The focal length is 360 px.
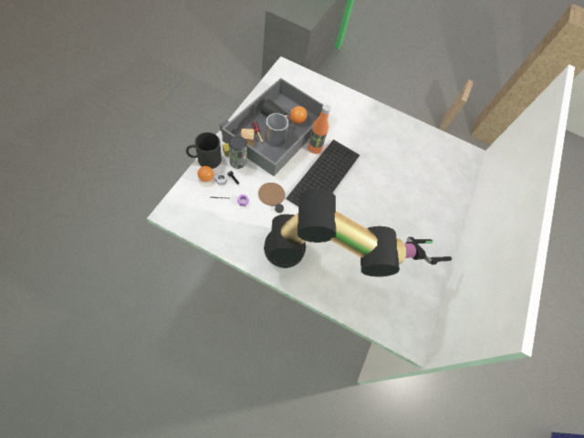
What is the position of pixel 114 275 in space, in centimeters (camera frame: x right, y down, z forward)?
(-91.5, 28.9, 185.3)

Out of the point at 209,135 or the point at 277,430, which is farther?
the point at 277,430

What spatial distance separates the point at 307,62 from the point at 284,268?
5.355 feet

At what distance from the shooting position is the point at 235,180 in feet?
4.417

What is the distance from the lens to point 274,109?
146.7 cm

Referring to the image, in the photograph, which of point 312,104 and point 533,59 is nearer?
point 312,104

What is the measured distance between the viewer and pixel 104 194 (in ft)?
6.729

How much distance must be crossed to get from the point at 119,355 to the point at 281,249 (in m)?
1.108

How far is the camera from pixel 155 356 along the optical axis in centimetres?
170.5

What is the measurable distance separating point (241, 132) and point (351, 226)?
646mm

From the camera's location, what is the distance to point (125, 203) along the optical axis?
2042 millimetres

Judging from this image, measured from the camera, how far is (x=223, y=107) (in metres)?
2.460

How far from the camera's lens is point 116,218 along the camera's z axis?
199.5 cm

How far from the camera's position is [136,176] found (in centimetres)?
213.1

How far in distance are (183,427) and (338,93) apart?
1.652m

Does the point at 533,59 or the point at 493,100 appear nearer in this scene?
the point at 533,59

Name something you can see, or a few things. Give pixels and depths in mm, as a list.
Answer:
- coaster (271, 193): 1354 mm
- can (237, 151): 1294 mm
- mug (207, 144): 1377 mm
- keyboard (326, 171): 1418 mm

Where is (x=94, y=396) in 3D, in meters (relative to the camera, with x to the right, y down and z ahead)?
(-0.880, 0.790, 1.600)
